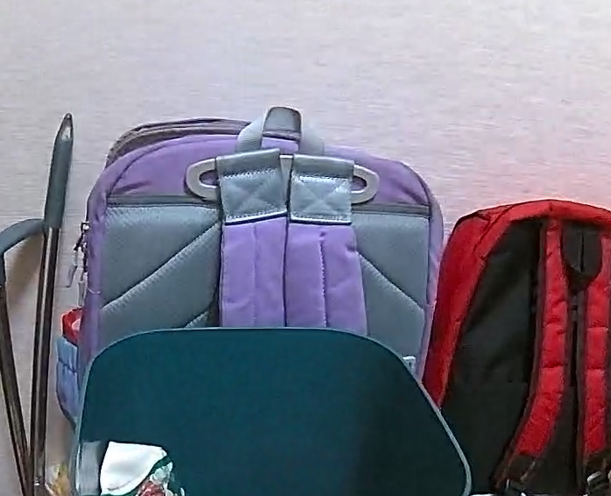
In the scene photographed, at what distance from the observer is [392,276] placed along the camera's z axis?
1.852 feet

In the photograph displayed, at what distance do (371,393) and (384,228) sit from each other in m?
0.14

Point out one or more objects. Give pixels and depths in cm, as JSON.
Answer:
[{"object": "white printed wrapper", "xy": [144, 494], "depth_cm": 43.0}, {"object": "purple backpack", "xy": [258, 253], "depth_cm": 52.2}, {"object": "red backpack", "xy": [547, 341], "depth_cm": 68.6}]

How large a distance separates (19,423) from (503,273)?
0.57 meters

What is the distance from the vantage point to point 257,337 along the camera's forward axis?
0.50 meters

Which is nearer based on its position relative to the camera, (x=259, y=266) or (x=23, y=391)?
(x=259, y=266)

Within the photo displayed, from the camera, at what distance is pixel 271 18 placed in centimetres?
64.8

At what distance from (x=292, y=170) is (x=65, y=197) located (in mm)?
285

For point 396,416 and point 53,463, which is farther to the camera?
point 53,463

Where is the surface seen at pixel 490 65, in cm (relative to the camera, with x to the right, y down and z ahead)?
(20.0, -20.6, 68.5)

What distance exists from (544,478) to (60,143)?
666 mm

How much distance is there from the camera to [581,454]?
0.70 m

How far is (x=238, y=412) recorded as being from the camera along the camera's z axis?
50.8 cm

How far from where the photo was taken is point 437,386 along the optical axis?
0.70 metres

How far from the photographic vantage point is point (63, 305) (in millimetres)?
676

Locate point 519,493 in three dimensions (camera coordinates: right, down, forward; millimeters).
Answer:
(252, 280, 699)

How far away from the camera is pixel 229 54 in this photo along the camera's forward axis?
65.6cm

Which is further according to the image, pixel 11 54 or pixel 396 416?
pixel 11 54
